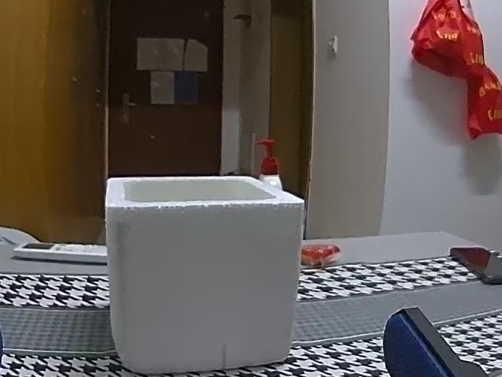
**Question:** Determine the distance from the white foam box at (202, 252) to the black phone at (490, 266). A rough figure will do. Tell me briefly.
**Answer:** That's roughly 555 mm.

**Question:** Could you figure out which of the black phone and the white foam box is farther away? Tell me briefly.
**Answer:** The black phone is further away.

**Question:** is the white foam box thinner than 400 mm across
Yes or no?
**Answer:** yes

